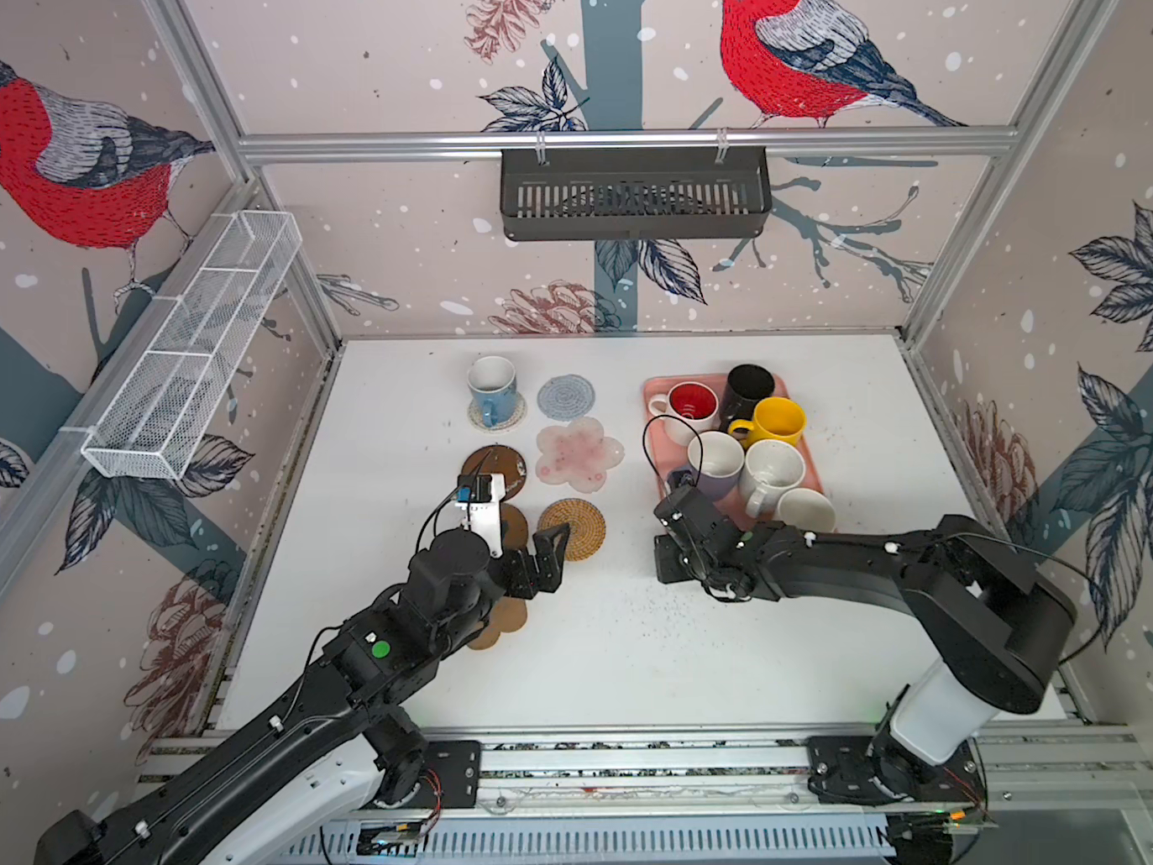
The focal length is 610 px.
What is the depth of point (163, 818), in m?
0.43
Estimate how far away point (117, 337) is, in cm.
73.2
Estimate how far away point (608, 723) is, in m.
0.80
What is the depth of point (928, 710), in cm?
58.0
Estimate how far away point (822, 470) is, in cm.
102.6
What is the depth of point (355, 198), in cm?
103.5
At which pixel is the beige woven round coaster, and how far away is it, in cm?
(521, 409), 111.8 cm
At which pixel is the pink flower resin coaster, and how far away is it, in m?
(578, 453), 1.052 m
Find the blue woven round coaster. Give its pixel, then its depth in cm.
(567, 396), 112.6 cm
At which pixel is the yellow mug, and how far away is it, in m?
(774, 417), 1.019 m
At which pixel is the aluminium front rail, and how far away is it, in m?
(567, 775), 0.758 m
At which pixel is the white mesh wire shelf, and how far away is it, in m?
(143, 436), 0.699 m
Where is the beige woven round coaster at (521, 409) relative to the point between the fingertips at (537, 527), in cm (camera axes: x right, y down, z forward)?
-5.9, -13.7, 34.9
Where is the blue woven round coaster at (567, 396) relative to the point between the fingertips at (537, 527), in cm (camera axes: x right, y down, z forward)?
2.3, -16.0, 35.7
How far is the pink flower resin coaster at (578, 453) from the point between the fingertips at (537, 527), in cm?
29.4
